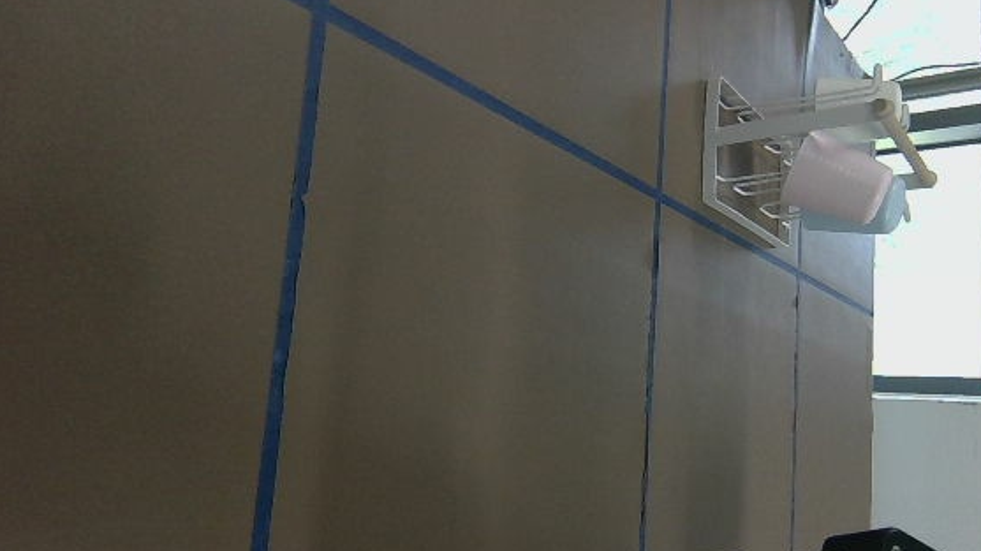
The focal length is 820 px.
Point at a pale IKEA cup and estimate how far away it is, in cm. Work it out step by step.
Position in the image: (833, 180)
Opposite edges: (792, 162), (880, 204)
Size in the image = sqrt((880 - 792)**2 + (204 - 162)**2) = 98 px
Real size ~ 8.9 cm
Distance from the camera = focal length * real size / size in the image = 820 * 8.9 / 98 = 74.5 cm
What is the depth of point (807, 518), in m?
1.075
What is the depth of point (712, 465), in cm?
83.1
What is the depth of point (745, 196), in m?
0.907
